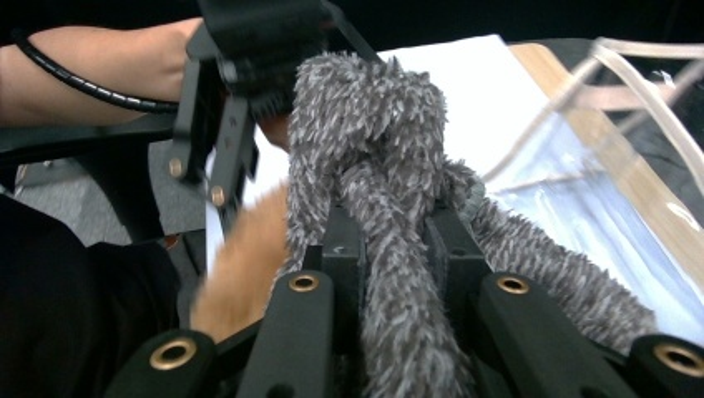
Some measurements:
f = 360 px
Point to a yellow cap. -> This image doesn't seem to have a yellow cap in it.
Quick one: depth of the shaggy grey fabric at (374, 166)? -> The depth is 10.0 cm.
